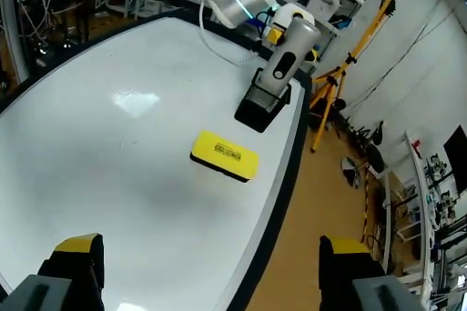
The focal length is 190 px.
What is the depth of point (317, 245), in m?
1.154
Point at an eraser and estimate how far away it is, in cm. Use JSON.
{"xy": [225, 155], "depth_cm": 30.6}
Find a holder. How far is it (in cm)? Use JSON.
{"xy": [261, 106], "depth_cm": 34.9}
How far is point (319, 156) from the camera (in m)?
1.638
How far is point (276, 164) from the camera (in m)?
0.365
